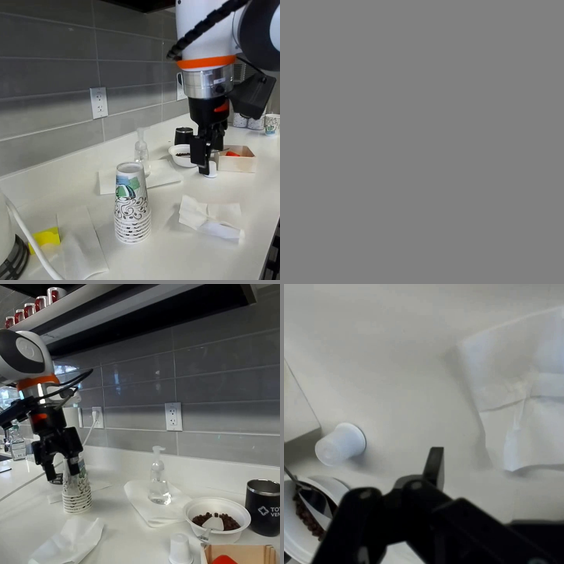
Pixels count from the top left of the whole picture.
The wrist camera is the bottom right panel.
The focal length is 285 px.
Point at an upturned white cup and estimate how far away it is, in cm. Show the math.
Position in the image: (341, 443)
Edge pixels: (330, 432), (351, 458)
Apparent span = √((351 − 330)² + (458 − 432)²) = 33 px
Real span ≈ 4.2 cm
Distance from the camera = focal length × real span ÷ apparent span = 285 × 4.2 ÷ 33 = 36.3 cm
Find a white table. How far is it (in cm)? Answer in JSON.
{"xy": [394, 373], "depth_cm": 35.3}
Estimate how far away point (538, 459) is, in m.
0.334
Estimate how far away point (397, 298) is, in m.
0.323
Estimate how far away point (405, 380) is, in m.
0.351
